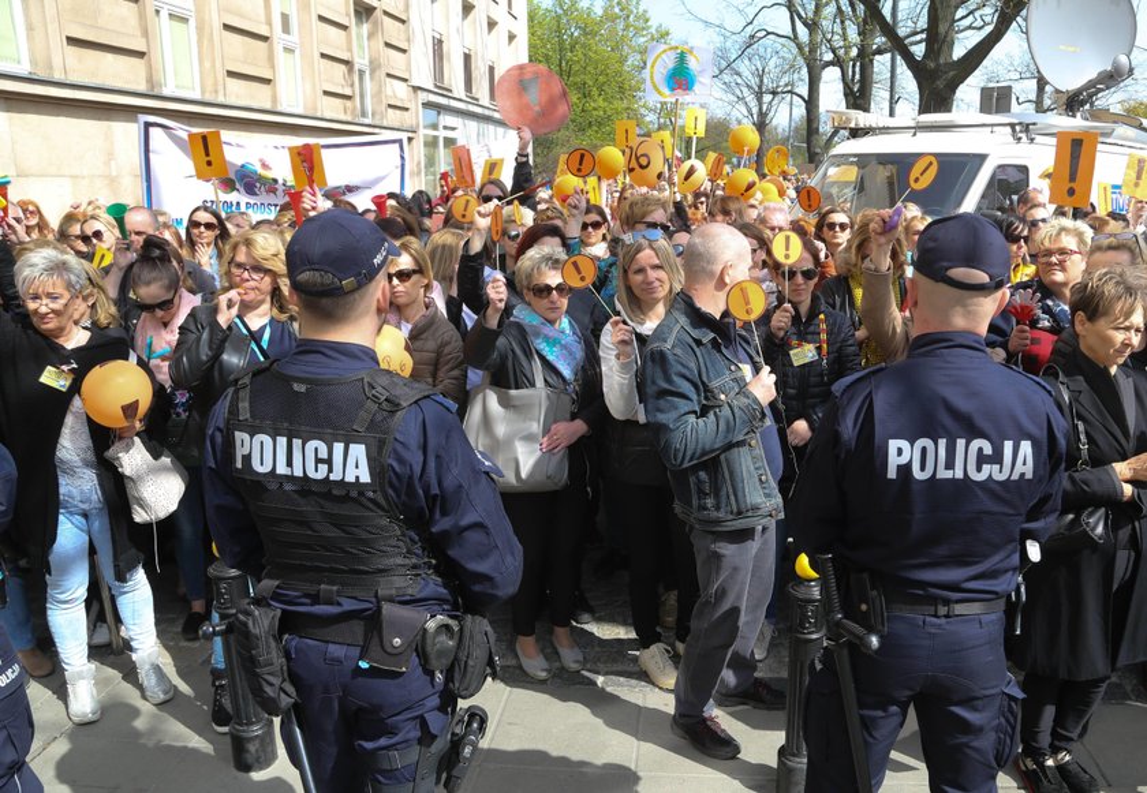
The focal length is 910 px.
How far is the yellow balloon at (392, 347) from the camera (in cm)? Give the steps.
Edge pixels: (387, 323), (402, 376)
True size ~ 20.0 cm
Size in the image = sqrt((402 - 387)**2 + (376 - 323)**2) = 55 px
Depth = focal length * true size / size in the image = 910 * 20.0 / 55 = 330.9 cm
